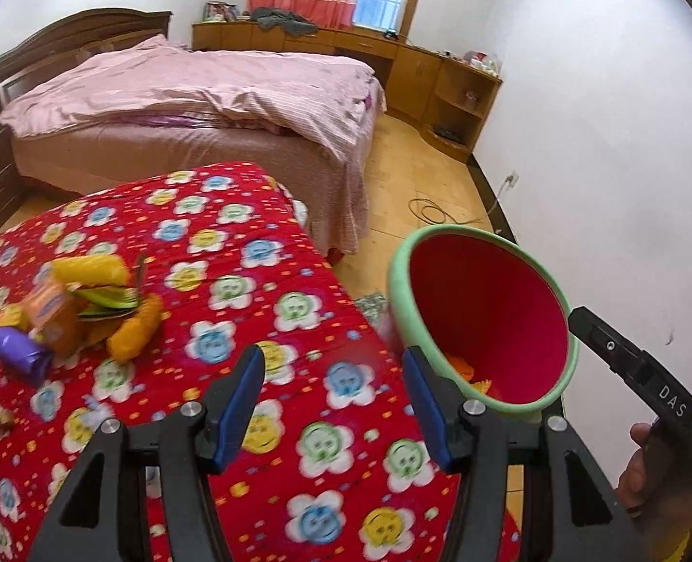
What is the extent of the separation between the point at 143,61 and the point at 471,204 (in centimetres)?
252.6

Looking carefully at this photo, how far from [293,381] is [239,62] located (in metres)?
1.82

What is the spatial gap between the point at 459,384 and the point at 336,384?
96 mm

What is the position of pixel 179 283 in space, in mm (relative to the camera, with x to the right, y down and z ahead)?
(-146, 2, 231)

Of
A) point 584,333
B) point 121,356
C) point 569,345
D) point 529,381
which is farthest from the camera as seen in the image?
point 529,381

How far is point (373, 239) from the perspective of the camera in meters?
1.24

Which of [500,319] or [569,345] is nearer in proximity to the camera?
[569,345]

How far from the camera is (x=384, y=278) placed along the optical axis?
1.10 metres

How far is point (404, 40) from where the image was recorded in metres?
2.36

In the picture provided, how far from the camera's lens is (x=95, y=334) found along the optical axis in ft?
0.53

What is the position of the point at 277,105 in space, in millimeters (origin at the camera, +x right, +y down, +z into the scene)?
(-175, -452, 651)

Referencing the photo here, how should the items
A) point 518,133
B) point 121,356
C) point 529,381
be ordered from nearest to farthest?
1. point 121,356
2. point 529,381
3. point 518,133

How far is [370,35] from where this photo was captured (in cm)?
217.6

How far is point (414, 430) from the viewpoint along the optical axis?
0.19 m

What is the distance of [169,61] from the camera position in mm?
1292

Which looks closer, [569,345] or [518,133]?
[569,345]

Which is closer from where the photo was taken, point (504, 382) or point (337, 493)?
point (337, 493)

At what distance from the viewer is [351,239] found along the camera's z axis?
33.52 inches

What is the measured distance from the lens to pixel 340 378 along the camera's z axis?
0.21 metres

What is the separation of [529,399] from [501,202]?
1550 millimetres

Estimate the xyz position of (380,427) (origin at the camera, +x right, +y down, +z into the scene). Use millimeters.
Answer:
(24, 102, 188)

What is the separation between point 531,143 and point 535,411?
5.236 feet

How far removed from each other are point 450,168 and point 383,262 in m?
1.34
